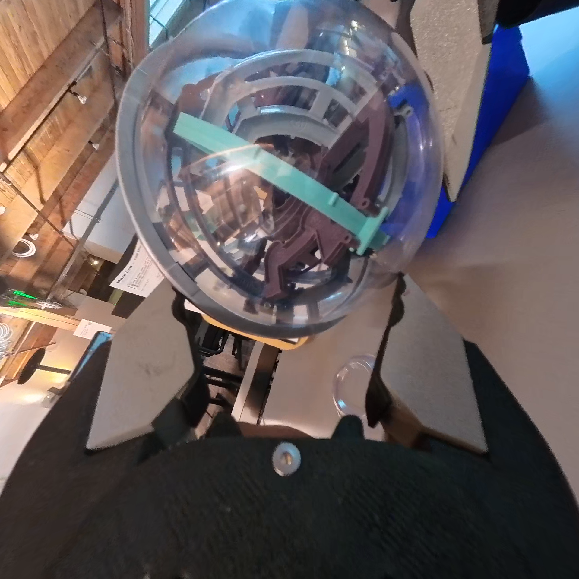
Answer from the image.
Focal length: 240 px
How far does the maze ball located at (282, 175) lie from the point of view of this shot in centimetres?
9cm
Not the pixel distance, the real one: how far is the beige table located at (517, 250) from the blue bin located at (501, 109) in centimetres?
22cm
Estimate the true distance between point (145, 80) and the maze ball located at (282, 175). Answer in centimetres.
6cm
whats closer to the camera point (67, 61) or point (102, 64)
point (67, 61)
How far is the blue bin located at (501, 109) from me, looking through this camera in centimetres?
34cm
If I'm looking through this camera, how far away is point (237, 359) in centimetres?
262cm
